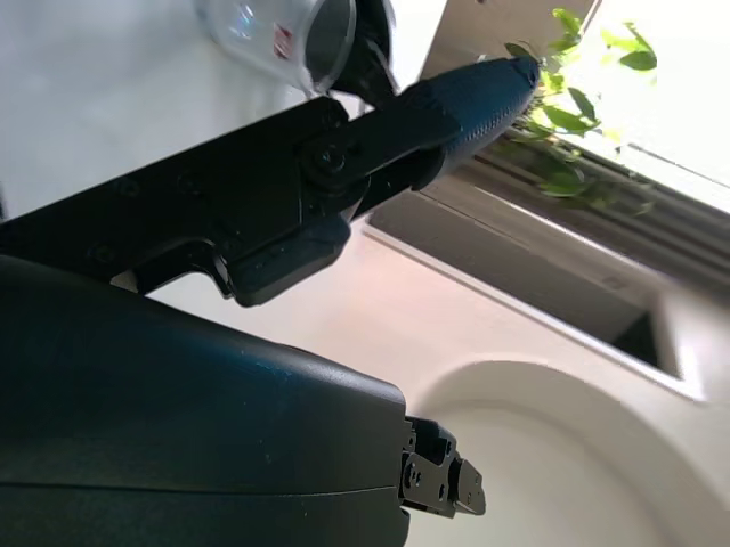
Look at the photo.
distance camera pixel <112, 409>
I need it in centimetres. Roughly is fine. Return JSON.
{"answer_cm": 5}

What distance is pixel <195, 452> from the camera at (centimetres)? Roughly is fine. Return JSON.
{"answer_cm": 6}

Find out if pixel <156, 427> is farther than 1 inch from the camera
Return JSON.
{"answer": true}

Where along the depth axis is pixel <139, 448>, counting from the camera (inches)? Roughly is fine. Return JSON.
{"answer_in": 2}

